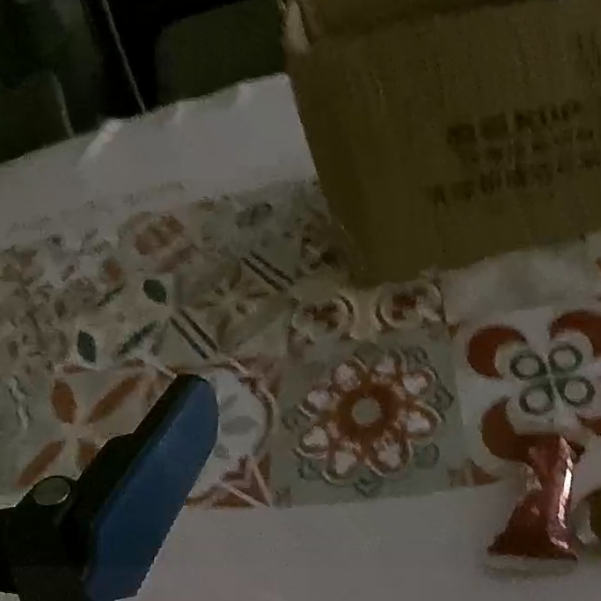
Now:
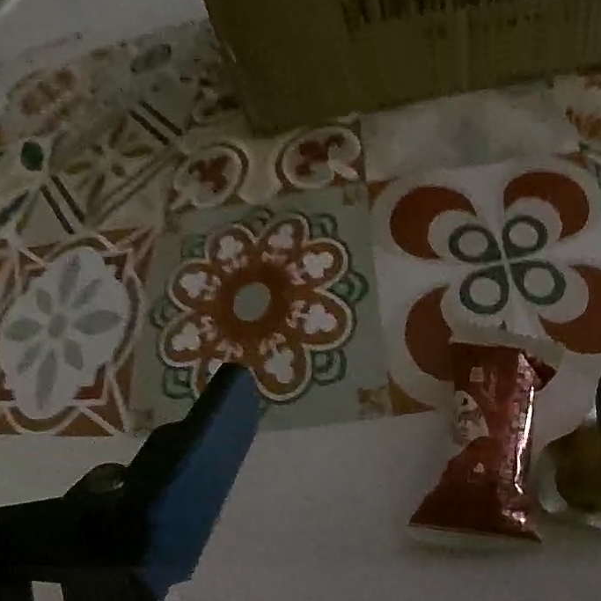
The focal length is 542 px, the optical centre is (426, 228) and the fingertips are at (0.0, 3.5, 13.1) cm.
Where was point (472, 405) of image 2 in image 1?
[530, 471]
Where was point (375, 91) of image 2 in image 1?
[450, 252]
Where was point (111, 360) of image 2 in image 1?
[252, 453]
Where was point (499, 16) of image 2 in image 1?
[541, 192]
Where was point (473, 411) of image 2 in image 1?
[531, 474]
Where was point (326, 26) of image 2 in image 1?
[414, 207]
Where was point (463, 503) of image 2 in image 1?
[523, 535]
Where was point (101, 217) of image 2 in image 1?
[232, 347]
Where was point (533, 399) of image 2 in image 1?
[571, 467]
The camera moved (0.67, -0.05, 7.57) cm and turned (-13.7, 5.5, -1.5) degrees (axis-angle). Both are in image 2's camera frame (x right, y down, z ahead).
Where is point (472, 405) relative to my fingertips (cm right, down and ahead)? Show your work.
Match in image 1: (530, 471)
Lens distortion: too large to triangulate
Estimated depth ~ 13.7 cm
Right of the camera = (x - centre x) * depth / focal length = (472 - 426) * 13.7 / 542 = 1.2 cm
Down from the camera = (y - centre y) * depth / focal length = (405 - 228) * 13.7 / 542 = 4.5 cm
From the fingertips = (right, down, depth) - fingertips = (1.2, 4.5, 13.7) - (0.0, 3.5, 13.1) = (1.2, 1.0, 0.6) cm
Between the fingers? maybe
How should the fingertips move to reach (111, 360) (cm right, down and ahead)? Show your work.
Match in image 1: (252, 453)
Lens distortion: too large to triangulate
Estimated depth ~ 17.1 cm
Right of the camera ~ -11.6 cm
Down from the camera ~ 4.8 cm
From the fingertips = (right, down, depth) - fingertips = (-11.6, 4.8, 17.1) - (0.0, 3.5, 13.1) = (-11.6, 1.3, 4.0) cm
Between the fingers? no
